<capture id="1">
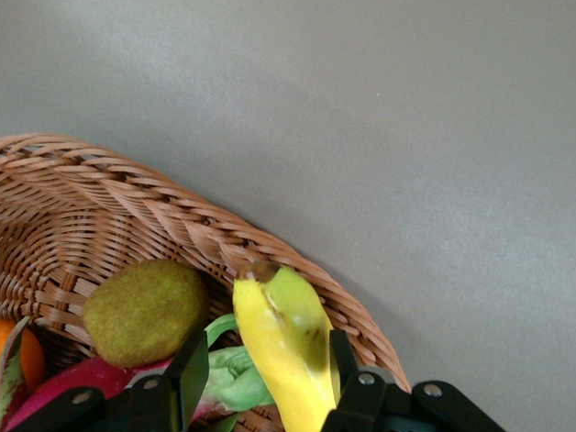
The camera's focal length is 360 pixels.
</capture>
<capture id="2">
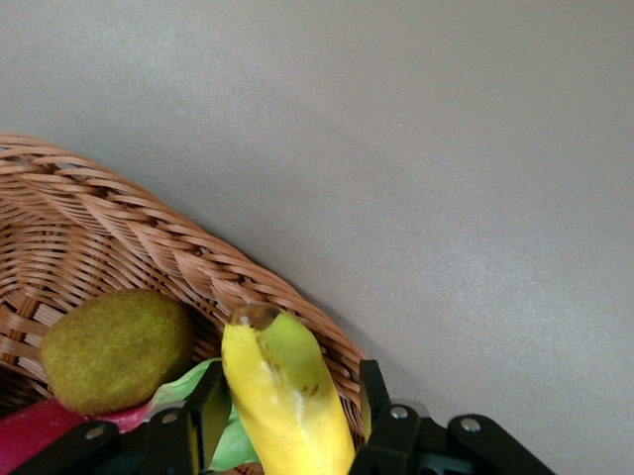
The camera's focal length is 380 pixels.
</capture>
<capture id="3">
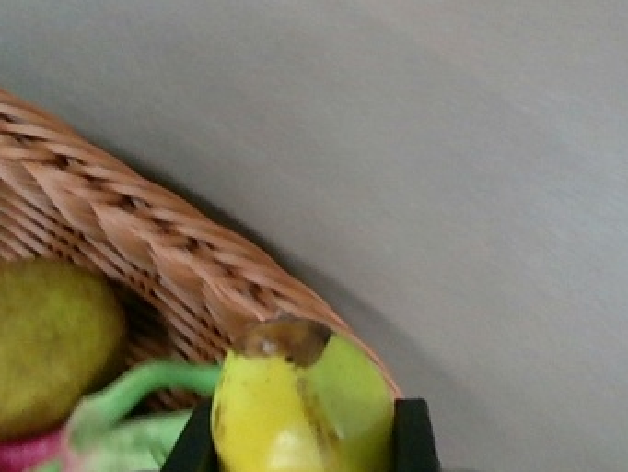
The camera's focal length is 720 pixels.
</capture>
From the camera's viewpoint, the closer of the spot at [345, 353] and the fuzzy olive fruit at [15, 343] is the spot at [345, 353].
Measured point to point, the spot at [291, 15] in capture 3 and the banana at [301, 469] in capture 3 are 18.1 centimeters apart.
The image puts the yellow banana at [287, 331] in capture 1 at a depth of 14.3 centimeters.
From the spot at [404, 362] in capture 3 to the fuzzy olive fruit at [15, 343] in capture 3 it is 13.8 centimeters.
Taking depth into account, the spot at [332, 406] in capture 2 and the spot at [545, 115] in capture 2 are 20.0 centimeters apart.
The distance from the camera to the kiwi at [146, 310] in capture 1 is 19.3 centimeters.
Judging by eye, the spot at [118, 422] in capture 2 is 17.9 centimeters from the camera.
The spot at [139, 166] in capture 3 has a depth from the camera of 28.0 centimeters.
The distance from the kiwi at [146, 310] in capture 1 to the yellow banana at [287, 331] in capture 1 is 9.2 centimeters.
